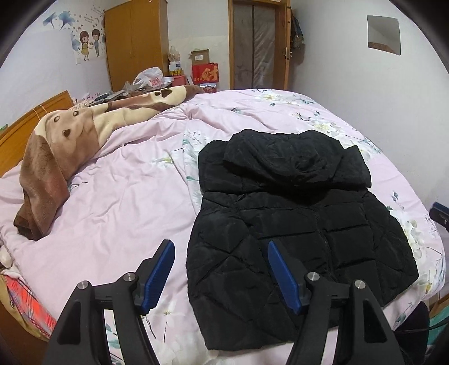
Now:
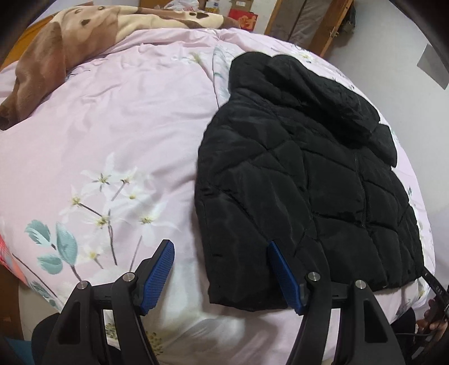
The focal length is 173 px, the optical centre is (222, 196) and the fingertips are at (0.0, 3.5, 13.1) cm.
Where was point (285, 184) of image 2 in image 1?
[245, 276]
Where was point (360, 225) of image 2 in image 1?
[325, 274]
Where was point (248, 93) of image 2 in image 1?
[214, 195]
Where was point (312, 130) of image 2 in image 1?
[271, 209]
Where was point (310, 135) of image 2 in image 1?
[267, 220]
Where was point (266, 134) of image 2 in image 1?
[228, 238]
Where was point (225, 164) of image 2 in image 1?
[200, 277]
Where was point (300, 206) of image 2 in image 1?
[260, 286]
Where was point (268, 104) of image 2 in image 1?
[232, 200]
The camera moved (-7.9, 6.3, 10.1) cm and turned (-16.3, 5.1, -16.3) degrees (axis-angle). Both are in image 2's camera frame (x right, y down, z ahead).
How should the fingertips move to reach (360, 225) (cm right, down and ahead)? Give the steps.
Match in image 1: (325, 274)
Lens distortion: too large to triangulate
Estimated depth ≈ 18.8 cm
Right of the camera ≈ 19.8 cm
Down from the camera ≈ 4.2 cm
From the fingertips = (right, down, depth) - fingertips = (19.8, 4.2, 18.8) - (0.0, 3.5, 13.1) = (19.8, 0.7, 5.7) cm
Between the fingers? no
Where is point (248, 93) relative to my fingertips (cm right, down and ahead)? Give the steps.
Match in image 1: (214, 195)
Lens distortion: too large to triangulate
Estimated depth ≈ 25.8 cm
Right of the camera ≈ 4.5 cm
Down from the camera ≈ -17.7 cm
From the fingertips = (right, down, depth) - fingertips = (4.5, -17.7, 25.8) - (0.0, 3.5, 13.1) = (4.5, -21.2, 12.7) cm
Between the fingers? no
